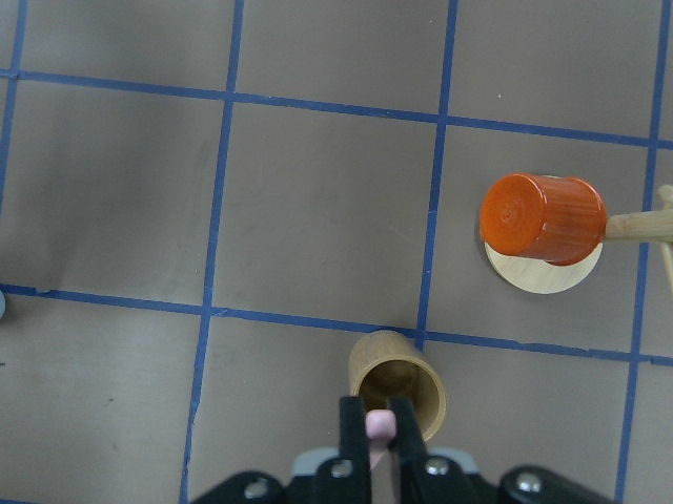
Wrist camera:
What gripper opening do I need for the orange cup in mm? 64
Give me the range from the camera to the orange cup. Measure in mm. 363
